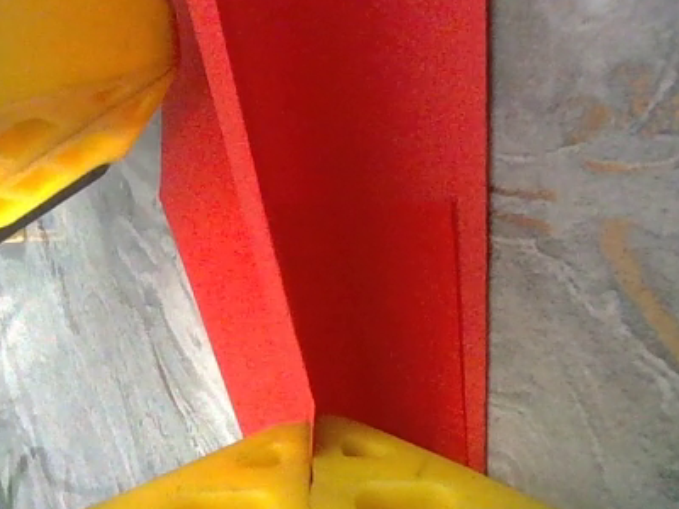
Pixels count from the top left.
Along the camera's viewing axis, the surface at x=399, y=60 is 3 in out.
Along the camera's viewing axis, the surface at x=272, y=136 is 4 in out.
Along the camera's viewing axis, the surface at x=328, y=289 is 4 in out.
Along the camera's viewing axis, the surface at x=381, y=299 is 4 in out.
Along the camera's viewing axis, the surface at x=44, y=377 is 11 in out.
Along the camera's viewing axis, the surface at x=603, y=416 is 3 in out.
